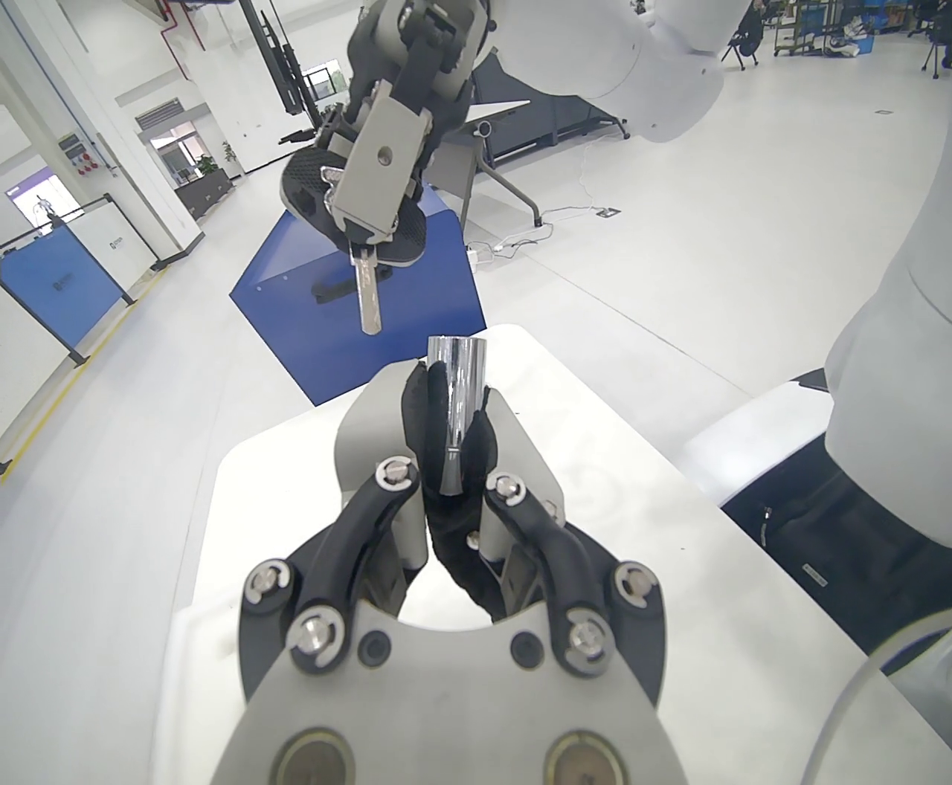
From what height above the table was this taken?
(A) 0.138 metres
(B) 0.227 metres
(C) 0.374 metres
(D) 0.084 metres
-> C
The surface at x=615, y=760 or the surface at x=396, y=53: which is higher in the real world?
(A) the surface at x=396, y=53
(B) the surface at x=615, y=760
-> A
